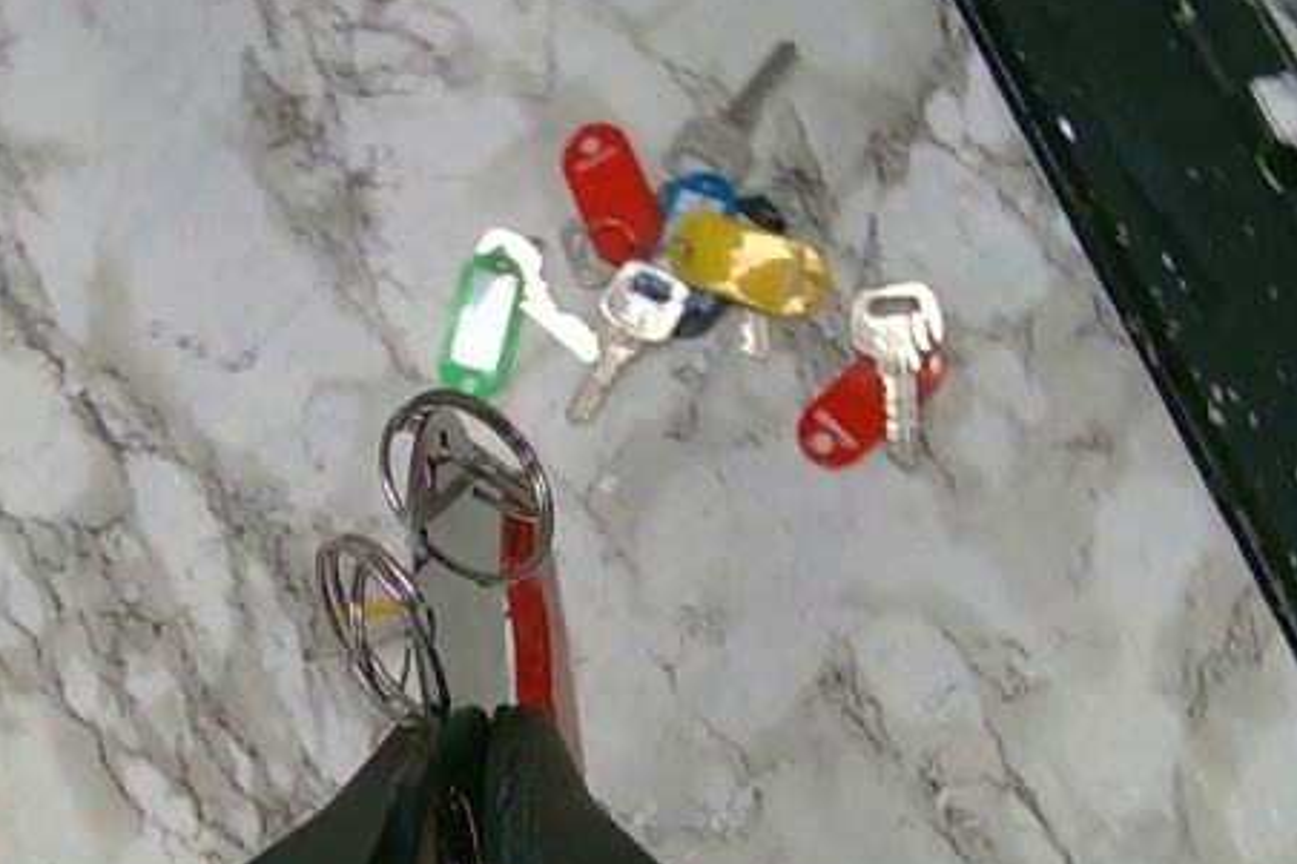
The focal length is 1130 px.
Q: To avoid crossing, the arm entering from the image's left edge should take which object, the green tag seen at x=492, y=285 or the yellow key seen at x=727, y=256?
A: The green tag
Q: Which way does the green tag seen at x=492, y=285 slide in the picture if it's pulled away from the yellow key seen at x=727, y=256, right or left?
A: Left
